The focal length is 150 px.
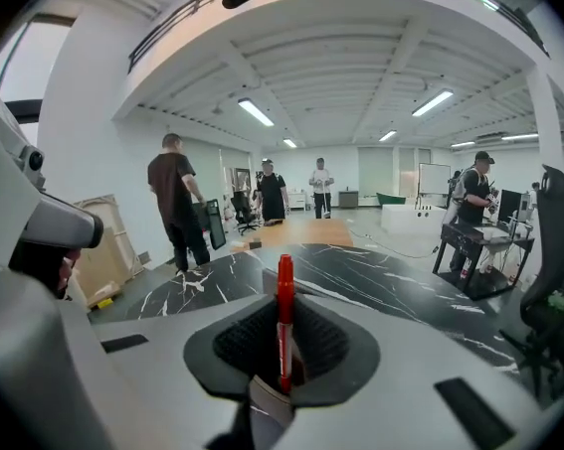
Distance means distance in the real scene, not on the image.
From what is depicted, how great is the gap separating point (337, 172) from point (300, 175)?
148.4cm

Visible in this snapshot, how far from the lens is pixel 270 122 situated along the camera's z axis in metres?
2.907

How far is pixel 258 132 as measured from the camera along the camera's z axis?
431.2 cm

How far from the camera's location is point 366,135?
4505 mm

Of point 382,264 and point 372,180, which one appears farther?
point 372,180

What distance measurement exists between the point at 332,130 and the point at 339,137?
784 mm

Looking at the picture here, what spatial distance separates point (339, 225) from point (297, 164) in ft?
15.086

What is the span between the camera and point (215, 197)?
406.3 centimetres

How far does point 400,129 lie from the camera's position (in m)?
3.623

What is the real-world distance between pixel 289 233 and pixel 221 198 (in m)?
3.412

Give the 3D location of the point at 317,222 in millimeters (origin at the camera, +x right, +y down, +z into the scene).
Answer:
(494, -39, 2035)

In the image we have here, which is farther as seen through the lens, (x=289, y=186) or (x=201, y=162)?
(x=289, y=186)

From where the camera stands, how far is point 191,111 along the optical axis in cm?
241.0

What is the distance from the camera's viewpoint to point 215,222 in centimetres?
337.6

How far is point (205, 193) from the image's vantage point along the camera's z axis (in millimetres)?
3706

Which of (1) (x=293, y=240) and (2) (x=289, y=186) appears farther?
(2) (x=289, y=186)

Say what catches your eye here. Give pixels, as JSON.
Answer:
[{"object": "red marker", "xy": [284, 315]}]

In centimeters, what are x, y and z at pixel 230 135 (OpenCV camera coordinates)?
(-163.1, -279.2, 412.8)
